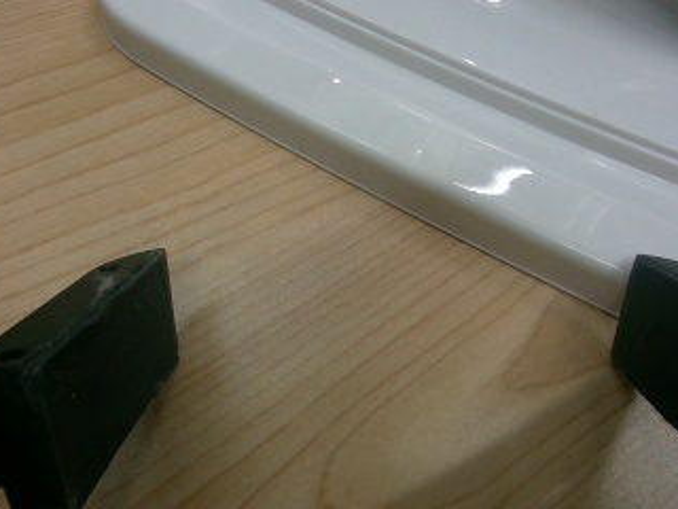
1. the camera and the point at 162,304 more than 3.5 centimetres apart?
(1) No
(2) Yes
2
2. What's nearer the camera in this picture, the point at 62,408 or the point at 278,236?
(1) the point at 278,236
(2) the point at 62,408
2
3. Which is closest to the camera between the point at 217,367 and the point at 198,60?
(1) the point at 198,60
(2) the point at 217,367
2
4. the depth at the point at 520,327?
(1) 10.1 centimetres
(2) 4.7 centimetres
1
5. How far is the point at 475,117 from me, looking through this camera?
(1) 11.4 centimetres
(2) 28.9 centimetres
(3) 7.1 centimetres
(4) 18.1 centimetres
1
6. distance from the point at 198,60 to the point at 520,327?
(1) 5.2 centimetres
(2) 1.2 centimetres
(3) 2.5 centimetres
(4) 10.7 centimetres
4
